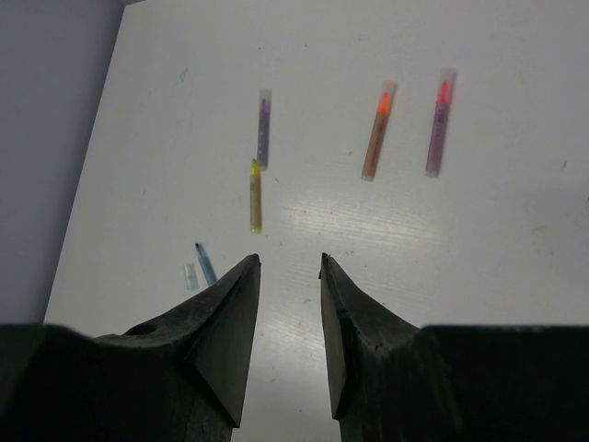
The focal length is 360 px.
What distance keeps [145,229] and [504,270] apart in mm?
530

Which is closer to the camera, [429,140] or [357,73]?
[429,140]

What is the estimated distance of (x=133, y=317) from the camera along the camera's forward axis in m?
0.588

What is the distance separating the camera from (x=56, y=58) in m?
0.708

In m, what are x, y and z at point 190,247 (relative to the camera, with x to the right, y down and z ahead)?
(-0.168, 0.042, 0.549)

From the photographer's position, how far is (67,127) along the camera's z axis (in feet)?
2.434

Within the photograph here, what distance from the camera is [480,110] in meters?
0.374

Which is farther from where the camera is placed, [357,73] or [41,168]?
[41,168]

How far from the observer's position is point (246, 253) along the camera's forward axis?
496 millimetres

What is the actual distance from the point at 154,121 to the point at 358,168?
1.363 ft

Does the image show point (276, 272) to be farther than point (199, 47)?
No

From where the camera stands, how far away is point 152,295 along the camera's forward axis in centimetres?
57.5

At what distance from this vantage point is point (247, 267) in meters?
0.129

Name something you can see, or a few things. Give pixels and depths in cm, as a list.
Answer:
- pale blue pen cap (190, 274): 54.0 cm

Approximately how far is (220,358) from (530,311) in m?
0.331

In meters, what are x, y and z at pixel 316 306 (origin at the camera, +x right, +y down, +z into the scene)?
(0.017, 0.103, 0.431)

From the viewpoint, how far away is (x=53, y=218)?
742 mm

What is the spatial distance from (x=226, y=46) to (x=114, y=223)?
0.370 m
